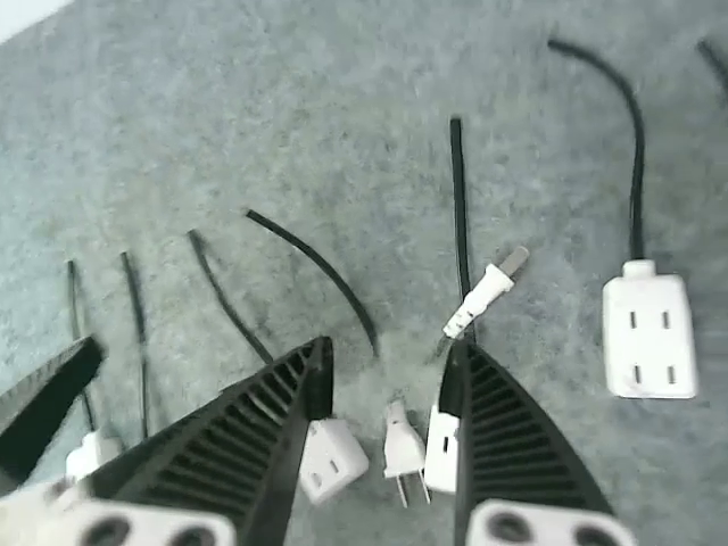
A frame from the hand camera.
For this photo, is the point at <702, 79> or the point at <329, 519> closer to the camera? The point at <702, 79>
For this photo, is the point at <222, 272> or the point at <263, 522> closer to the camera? The point at <263, 522>
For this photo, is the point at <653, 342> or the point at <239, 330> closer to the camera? The point at <653, 342>
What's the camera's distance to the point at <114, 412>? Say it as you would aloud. Thirty-five centimetres
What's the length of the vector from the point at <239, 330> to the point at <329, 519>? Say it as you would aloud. Twelve centimetres
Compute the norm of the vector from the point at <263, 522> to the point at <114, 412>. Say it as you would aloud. Thirty-two centimetres
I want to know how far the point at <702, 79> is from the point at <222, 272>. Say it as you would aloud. Twenty-eight centimetres
